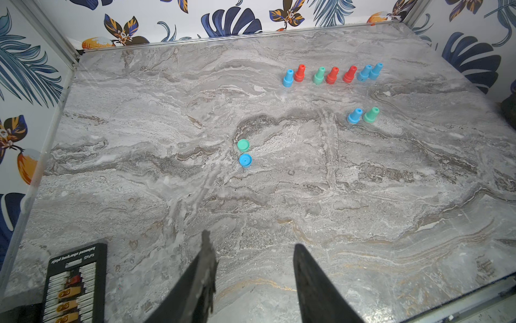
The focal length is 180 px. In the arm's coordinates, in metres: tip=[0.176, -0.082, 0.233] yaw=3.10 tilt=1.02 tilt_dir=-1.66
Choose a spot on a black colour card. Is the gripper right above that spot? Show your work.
Black colour card: at (75, 282)
Where the gripper would land: (244, 264)
Offset right in the picture ≈ -0.234 m
Offset up in the picture ≈ -0.021 m
Picture right, in the arm's axes = (cos(yaw), sin(yaw)) = (cos(3.10), sin(3.10)) = (-0.999, 0.042)
Picture up, in the arm's axes = (-sin(yaw), cos(yaw)) = (-0.042, -0.999)
Move = offset right × picture right + offset up × picture up = -0.234 × (-0.999, 0.042) + (-0.021) × (-0.042, -0.999) = (0.235, 0.011) m
Goal = tip + move = (0.176, -0.082) + (0.235, 0.011) = (0.411, -0.071) m
Distance to move = √(0.235² + 0.011²) = 0.235 m
Lined up (within 0.02 m)? 0.235 ≥ 0.02, so no
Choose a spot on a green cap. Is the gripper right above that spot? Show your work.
Green cap: at (243, 144)
Where the gripper would land: (244, 264)
Offset right in the picture ≈ -0.008 m
Offset up in the picture ≈ 0.210 m
Picture right, in the arm's axes = (cos(yaw), sin(yaw)) = (cos(3.10), sin(3.10)) = (-0.999, 0.042)
Picture up, in the arm's axes = (-sin(yaw), cos(yaw)) = (-0.042, -0.999)
Move = offset right × picture right + offset up × picture up = -0.008 × (-0.999, 0.042) + 0.210 × (-0.042, -0.999) = (-0.001, -0.210) m
Goal = tip + move = (0.176, -0.082) + (-0.001, -0.210) = (0.175, -0.292) m
Distance to move = √((-0.001)² + (-0.210)²) = 0.210 m
Lined up (within 0.02 m)? 0.210 ≥ 0.02, so no
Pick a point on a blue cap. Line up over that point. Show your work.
Blue cap: at (245, 160)
Where the gripper would land: (244, 264)
Offset right in the picture ≈ -0.002 m
Offset up in the picture ≈ 0.174 m
Picture right, in the arm's axes = (cos(yaw), sin(yaw)) = (cos(3.10), sin(3.10)) = (-0.999, 0.042)
Picture up, in the arm's axes = (-sin(yaw), cos(yaw)) = (-0.042, -0.999)
Move = offset right × picture right + offset up × picture up = -0.002 × (-0.999, 0.042) + 0.174 × (-0.042, -0.999) = (-0.005, -0.174) m
Goal = tip + move = (0.176, -0.082) + (-0.005, -0.174) = (0.171, -0.256) m
Distance to move = √((-0.005)² + (-0.174)²) = 0.174 m
Lined up to begin with (within 0.02 m)? 0.174 ≥ 0.02, so no
